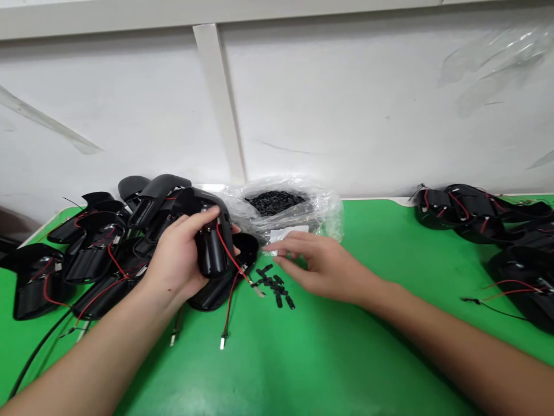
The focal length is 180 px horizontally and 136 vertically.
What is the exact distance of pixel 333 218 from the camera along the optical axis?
1.099 ft

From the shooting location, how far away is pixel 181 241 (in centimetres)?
16.9

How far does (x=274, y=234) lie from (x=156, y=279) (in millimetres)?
182

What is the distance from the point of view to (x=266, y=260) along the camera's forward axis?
0.294 meters

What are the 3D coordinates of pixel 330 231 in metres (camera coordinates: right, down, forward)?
(0.093, 0.055, 0.328)

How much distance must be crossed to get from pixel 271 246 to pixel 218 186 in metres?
0.201

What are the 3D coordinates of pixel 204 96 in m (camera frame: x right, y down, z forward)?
(-0.094, -0.193, 0.231)

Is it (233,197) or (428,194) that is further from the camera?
(428,194)

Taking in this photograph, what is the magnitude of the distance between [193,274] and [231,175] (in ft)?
0.806

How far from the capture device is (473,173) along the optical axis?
1.453ft

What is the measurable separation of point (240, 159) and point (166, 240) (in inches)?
8.95

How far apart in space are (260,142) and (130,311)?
0.335 m

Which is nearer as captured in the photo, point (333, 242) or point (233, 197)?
point (333, 242)

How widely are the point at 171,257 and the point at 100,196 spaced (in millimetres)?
320

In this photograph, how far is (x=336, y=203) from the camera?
1.124ft

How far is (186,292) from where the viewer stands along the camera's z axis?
0.597ft

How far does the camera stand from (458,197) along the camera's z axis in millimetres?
393

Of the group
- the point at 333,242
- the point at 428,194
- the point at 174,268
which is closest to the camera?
the point at 174,268

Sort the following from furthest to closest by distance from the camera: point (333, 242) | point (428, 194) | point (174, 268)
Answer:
point (428, 194) → point (333, 242) → point (174, 268)

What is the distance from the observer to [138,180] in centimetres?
31.1

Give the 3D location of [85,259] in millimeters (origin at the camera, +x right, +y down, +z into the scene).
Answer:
(-284, 101, 247)

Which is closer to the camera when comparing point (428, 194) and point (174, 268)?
point (174, 268)

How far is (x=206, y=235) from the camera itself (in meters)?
0.204
